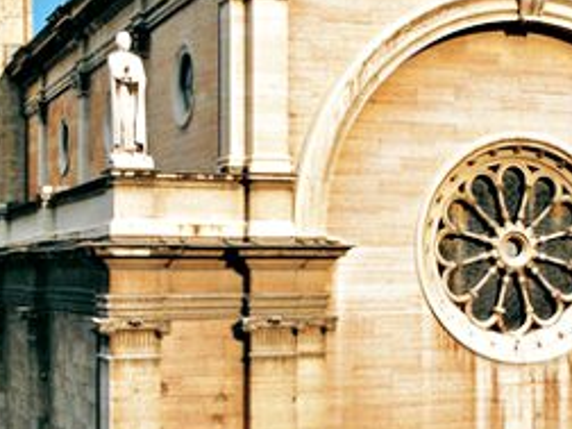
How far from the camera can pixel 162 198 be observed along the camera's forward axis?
64.2 ft

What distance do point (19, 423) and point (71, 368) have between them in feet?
18.8

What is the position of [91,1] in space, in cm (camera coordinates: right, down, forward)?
(-392, -431, 2730)

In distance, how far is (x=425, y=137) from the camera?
21797 mm

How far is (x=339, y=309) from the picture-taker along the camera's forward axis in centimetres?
2096

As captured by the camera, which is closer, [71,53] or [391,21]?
[391,21]

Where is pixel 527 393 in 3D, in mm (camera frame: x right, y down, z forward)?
(4040, 2996, 22191)

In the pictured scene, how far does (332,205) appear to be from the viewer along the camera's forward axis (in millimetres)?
21057

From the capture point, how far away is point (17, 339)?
88.1 ft

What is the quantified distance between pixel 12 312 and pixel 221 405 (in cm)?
869

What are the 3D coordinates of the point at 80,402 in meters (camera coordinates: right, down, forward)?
(-3.22, 2.96, 21.04)

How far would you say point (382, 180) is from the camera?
2143 cm

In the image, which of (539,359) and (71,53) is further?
(71,53)

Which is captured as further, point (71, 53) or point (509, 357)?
point (71, 53)

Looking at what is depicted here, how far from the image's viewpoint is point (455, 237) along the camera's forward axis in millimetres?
22186

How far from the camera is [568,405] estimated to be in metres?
22.5

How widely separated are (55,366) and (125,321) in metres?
4.39

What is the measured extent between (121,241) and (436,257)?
216 inches

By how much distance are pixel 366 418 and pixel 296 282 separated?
2.64 m

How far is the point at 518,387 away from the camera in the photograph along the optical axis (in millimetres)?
22136

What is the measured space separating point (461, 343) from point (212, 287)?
451 centimetres
